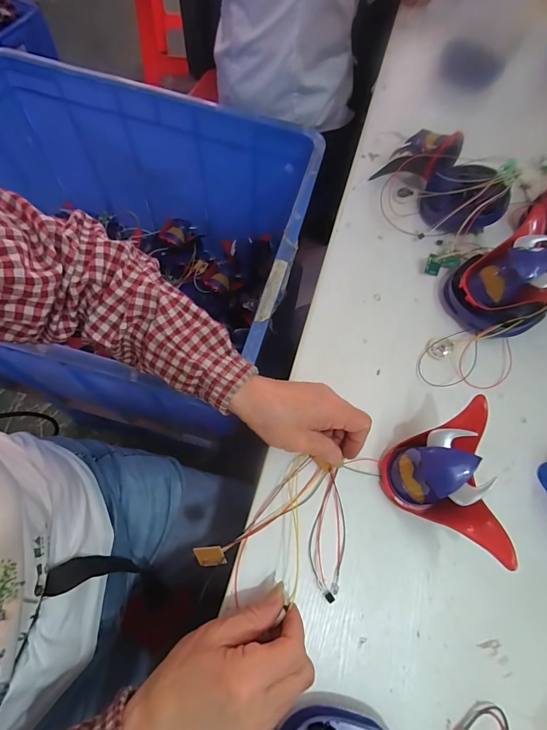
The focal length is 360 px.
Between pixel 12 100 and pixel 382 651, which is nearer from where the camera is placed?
pixel 382 651

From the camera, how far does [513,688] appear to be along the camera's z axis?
0.954 ft

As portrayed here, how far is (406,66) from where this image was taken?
717 mm

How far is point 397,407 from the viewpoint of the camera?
0.38 m

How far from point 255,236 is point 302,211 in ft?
0.96

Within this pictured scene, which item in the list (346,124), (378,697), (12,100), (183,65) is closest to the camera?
(378,697)

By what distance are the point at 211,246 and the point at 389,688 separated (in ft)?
2.58

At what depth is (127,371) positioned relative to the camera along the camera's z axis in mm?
399

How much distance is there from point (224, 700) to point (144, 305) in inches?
11.04

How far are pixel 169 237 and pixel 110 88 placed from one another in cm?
25.0

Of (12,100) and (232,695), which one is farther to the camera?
(12,100)

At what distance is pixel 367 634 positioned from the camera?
30.1cm

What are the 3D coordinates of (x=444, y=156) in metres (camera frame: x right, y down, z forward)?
(0.215, -0.262, 0.454)

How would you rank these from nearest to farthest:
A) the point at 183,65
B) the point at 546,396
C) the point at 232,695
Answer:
the point at 232,695
the point at 546,396
the point at 183,65

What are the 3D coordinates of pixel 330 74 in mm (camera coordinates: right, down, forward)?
(119, -605, 753)

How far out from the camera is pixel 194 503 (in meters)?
0.48

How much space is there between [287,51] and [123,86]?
1.044ft

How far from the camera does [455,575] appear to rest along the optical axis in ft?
1.06

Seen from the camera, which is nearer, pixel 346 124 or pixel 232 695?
pixel 232 695

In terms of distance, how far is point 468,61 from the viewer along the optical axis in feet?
2.28

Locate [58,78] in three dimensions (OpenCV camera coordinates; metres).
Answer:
(-0.361, -0.479, 0.605)

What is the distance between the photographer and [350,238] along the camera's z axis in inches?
18.53

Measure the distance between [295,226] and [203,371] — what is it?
294 mm
